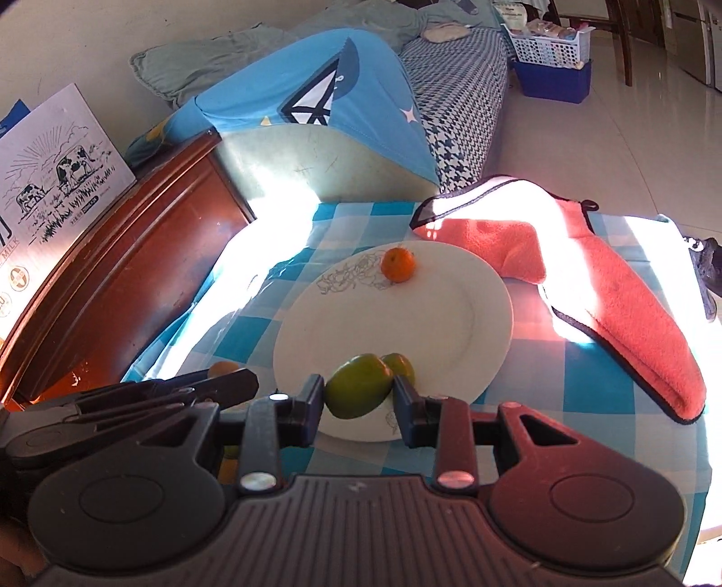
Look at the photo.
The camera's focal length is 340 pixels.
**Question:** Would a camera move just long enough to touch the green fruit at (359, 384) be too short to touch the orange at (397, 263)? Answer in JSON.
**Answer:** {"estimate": "yes"}

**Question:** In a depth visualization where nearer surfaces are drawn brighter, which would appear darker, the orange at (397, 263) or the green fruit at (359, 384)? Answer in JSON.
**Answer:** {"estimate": "the orange"}

